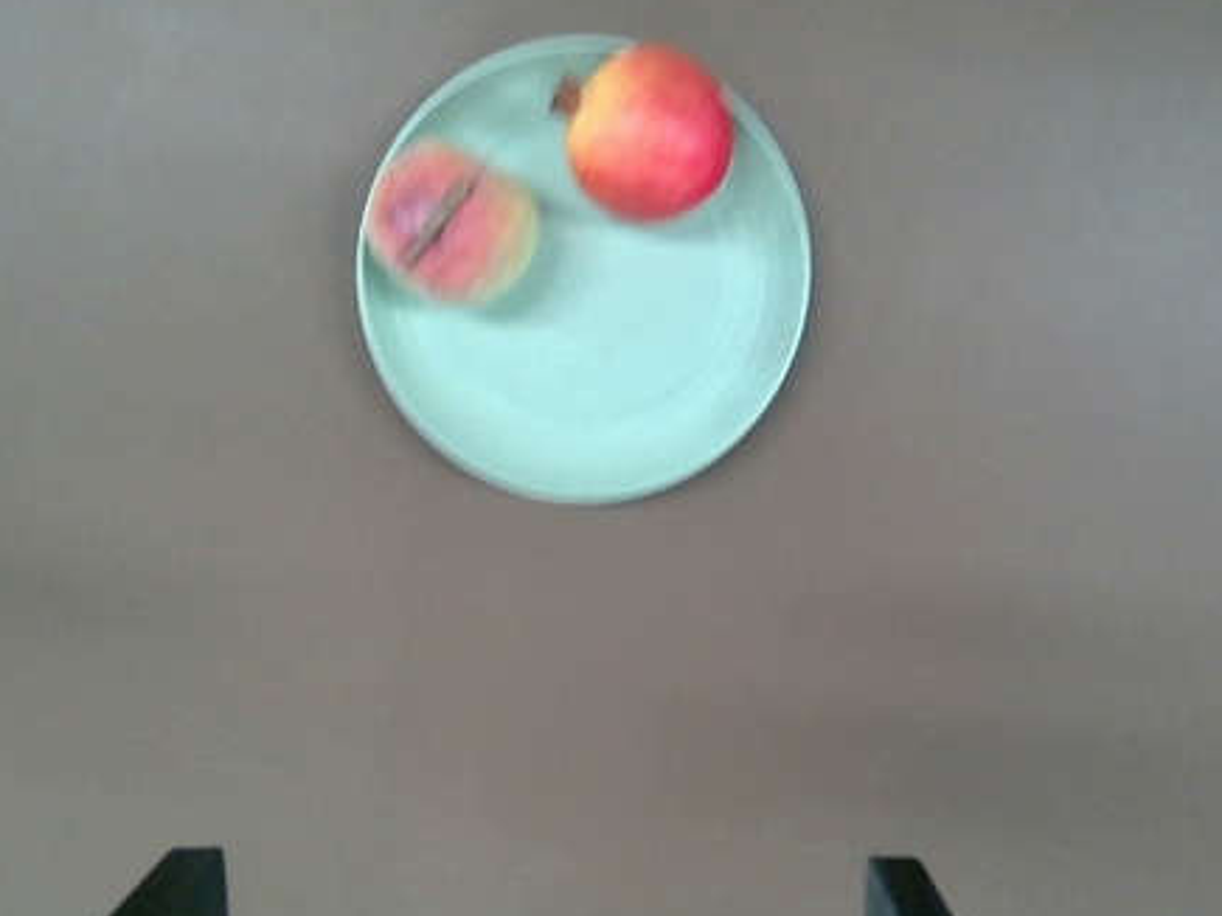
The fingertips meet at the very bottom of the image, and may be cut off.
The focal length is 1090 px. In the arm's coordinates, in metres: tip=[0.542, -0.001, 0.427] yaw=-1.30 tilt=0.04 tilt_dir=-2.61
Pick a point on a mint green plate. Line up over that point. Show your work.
Mint green plate: at (641, 341)
Going straight down, the gripper lands at: (591, 477)
Error right in the picture ≈ 0.027 m
Error up in the picture ≈ 0.070 m
Picture right, in the arm's axes = (cos(yaw), sin(yaw)) = (cos(-1.30), sin(-1.30)) = (0.267, -0.964)
Picture up, in the arm's axes = (-sin(yaw), cos(yaw)) = (0.964, 0.267)
Move = error right × picture right + error up × picture up = 0.027 × (0.267, -0.964) + 0.070 × (0.964, 0.267) = (0.075, -0.007) m
Target = tip + move = (0.542, -0.001) + (0.075, -0.007) = (0.617, -0.008) m
Length of the move = √(0.075² + (-0.007)²) = 0.075 m
Lined up already (within 0.02 m)? 0.075 ≥ 0.02, so no
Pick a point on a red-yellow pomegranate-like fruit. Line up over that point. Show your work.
Red-yellow pomegranate-like fruit: at (650, 136)
Going straight down, the gripper lands at: (591, 477)
Error right in the picture ≈ 0.030 m
Error up in the picture ≈ 0.164 m
Picture right, in the arm's axes = (cos(yaw), sin(yaw)) = (cos(-1.30), sin(-1.30)) = (0.267, -0.964)
Picture up, in the arm's axes = (-sin(yaw), cos(yaw)) = (0.964, 0.267)
Move = error right × picture right + error up × picture up = 0.030 × (0.267, -0.964) + 0.164 × (0.964, 0.267) = (0.166, 0.015) m
Target = tip + move = (0.542, -0.001) + (0.166, 0.015) = (0.708, 0.014) m
Length of the move = √(0.166² + 0.015²) = 0.167 m
Lined up already (within 0.02 m)? 0.167 ≥ 0.02, so no
